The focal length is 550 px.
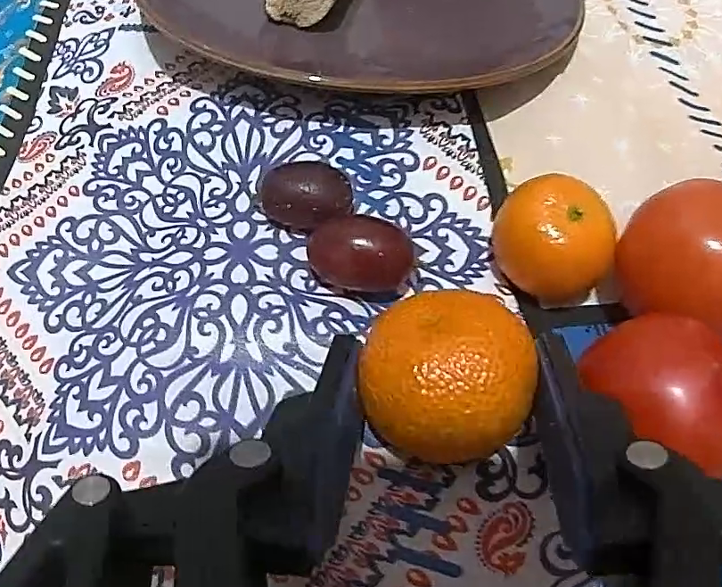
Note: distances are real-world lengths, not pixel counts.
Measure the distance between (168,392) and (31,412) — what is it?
41mm

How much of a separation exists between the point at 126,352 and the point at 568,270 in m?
0.115

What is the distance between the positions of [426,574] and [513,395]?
44 mm

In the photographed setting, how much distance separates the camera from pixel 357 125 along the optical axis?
16.6 cm

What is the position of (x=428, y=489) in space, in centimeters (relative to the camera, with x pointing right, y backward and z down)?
(1.4, -11.6, 4.4)

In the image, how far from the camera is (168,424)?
12.2 cm

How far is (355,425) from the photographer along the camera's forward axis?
0.348ft

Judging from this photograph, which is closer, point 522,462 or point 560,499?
point 560,499

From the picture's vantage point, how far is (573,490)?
7.7 centimetres

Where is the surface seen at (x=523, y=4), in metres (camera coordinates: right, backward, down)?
(0.066, -0.200, -0.121)

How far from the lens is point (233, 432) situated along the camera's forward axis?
121mm

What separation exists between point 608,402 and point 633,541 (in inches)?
1.25

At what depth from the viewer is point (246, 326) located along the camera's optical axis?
134 millimetres

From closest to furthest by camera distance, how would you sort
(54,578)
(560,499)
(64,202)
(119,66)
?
1. (54,578)
2. (560,499)
3. (64,202)
4. (119,66)

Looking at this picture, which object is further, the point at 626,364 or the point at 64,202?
the point at 64,202

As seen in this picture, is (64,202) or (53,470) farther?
(64,202)

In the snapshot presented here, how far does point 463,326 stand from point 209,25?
14.1cm

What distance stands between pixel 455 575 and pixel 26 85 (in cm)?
22.1

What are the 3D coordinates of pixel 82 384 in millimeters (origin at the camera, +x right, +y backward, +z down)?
(-72, -127, 25)

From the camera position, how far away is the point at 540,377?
0.105 m

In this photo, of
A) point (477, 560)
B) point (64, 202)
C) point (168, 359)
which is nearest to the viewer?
point (477, 560)

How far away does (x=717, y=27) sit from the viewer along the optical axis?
7.91 inches

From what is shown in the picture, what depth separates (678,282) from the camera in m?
0.118
